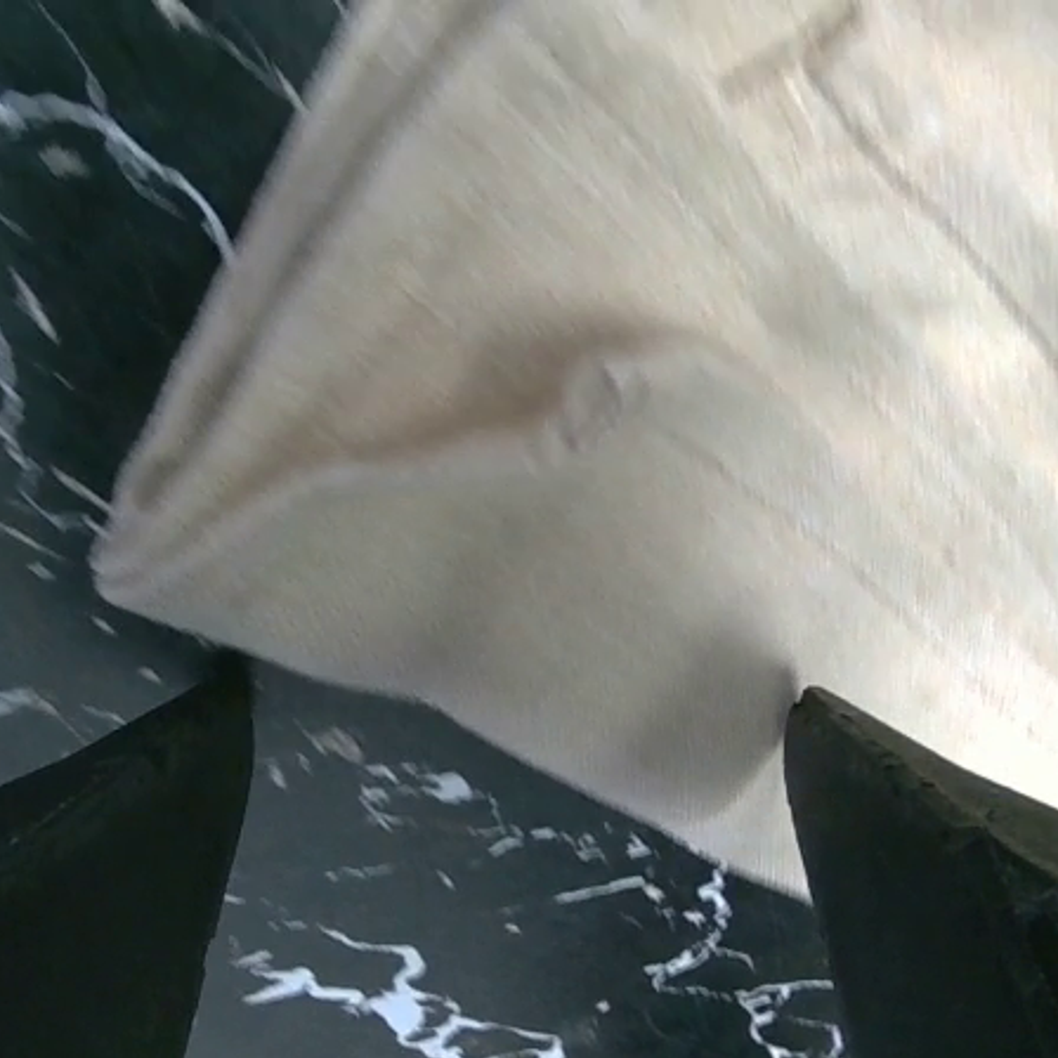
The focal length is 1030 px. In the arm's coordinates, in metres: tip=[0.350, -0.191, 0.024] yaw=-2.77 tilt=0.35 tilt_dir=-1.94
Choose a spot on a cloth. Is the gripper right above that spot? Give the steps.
Cloth: pixel (844, 343)
Spot straight below the gripper: (504, 671)
Offset right in the picture ≈ 0.046 m
Offset up in the picture ≈ 0.049 m
Picture right, in the arm's axes = (cos(yaw), sin(yaw)) = (cos(-2.77), sin(-2.77)) = (-0.932, -0.363)
Picture up, in the arm's axes = (-sin(yaw), cos(yaw)) = (0.363, -0.932)
Move = offset right × picture right + offset up × picture up = 0.046 × (-0.932, -0.363) + 0.049 × (0.363, -0.932) = (-0.025, -0.062) m
Goal = tip + move = (0.350, -0.191) + (-0.025, -0.062) = (0.325, -0.253) m
Distance to move = √((-0.025)² + (-0.062)²) = 0.067 m
Lined up (within 0.02 m)? 0.067 ≥ 0.02, so no
